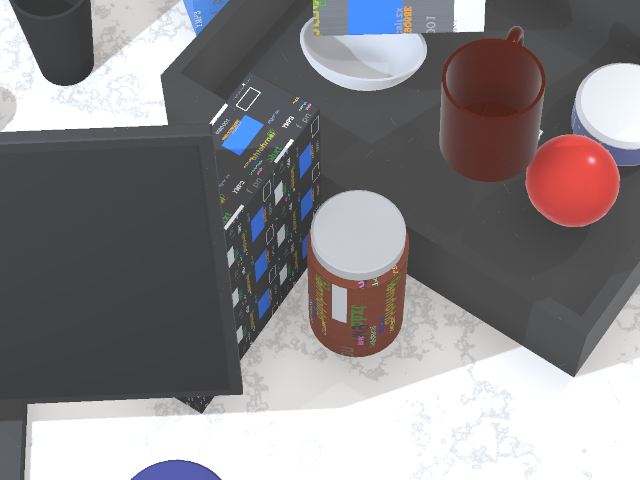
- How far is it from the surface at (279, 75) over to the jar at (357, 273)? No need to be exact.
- 30 cm.
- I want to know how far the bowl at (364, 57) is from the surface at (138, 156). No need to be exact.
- 51 cm.
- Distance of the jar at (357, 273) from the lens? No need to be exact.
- 117 cm.
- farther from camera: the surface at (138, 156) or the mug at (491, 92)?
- The mug at (491, 92).
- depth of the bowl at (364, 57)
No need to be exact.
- 138 cm.
